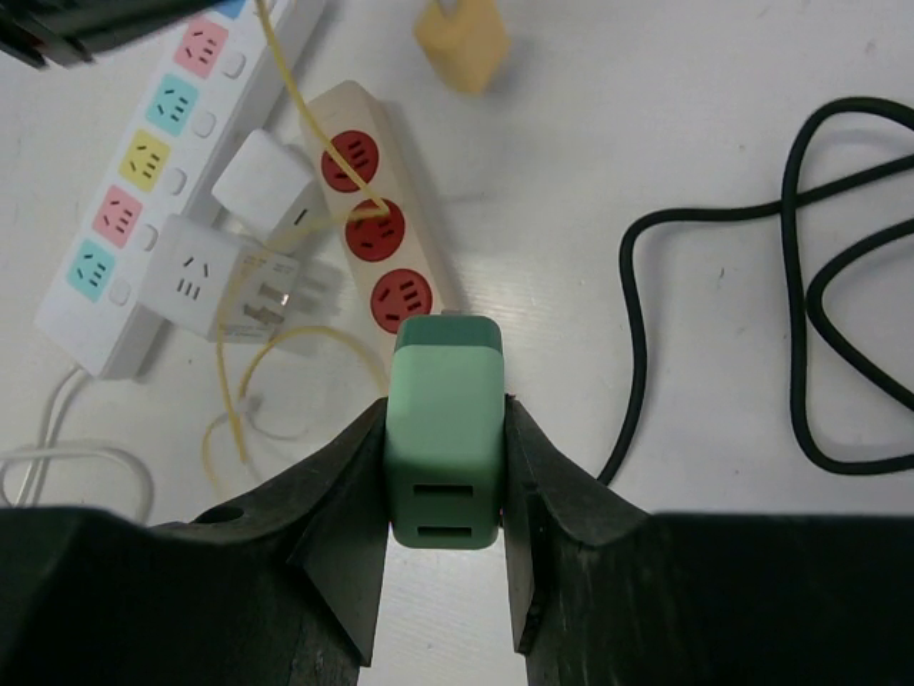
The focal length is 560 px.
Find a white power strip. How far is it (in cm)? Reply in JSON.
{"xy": [214, 92], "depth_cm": 35.8}
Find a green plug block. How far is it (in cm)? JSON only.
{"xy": [446, 403], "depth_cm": 12.2}
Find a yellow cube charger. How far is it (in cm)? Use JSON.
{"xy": [464, 42], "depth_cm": 28.1}
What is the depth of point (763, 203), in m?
0.289
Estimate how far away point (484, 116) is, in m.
0.336
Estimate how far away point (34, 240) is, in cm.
44.2
